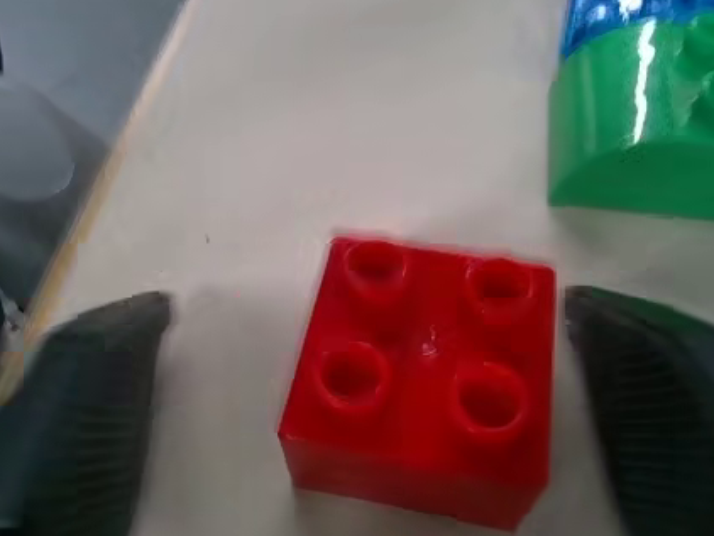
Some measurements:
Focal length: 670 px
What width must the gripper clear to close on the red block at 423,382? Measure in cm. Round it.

3 centimeters

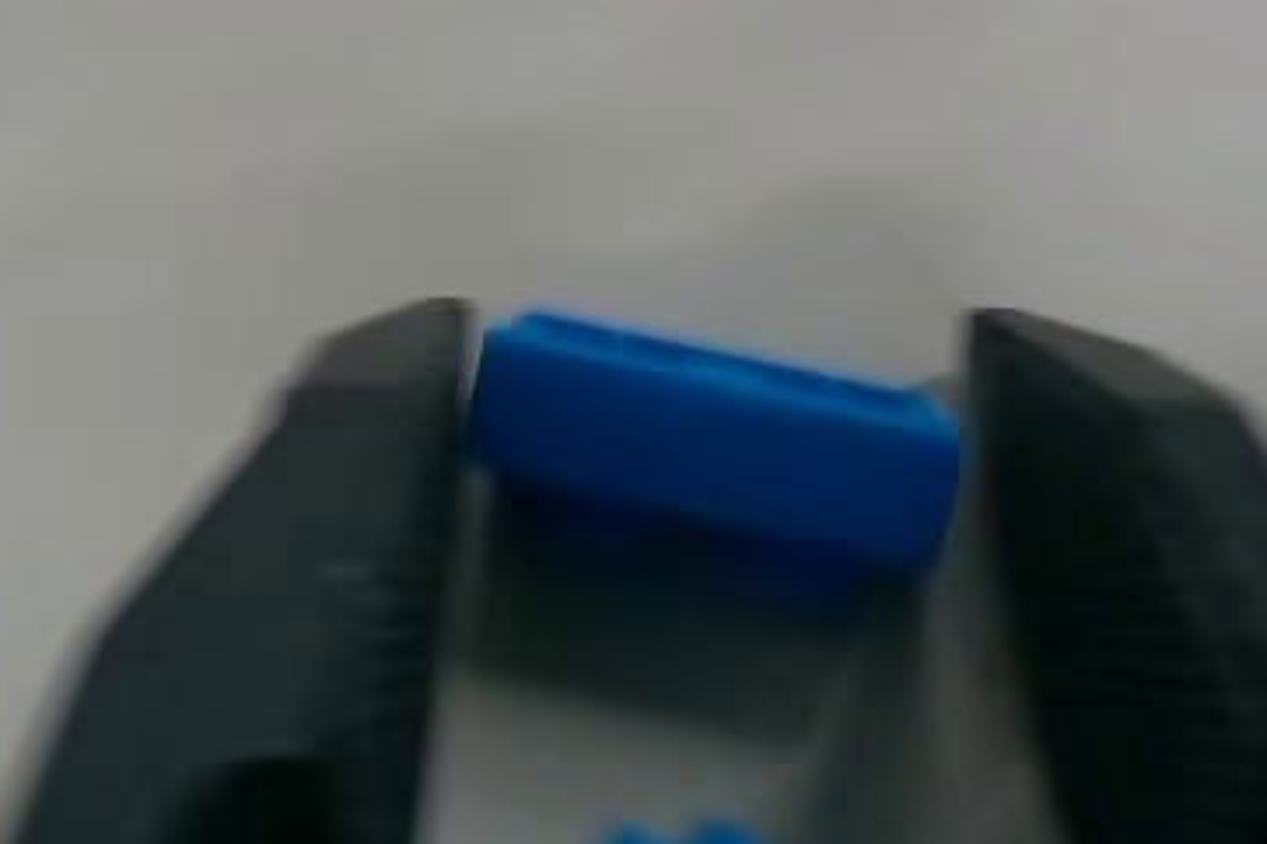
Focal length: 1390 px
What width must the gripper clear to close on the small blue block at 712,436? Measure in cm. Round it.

1 centimeter

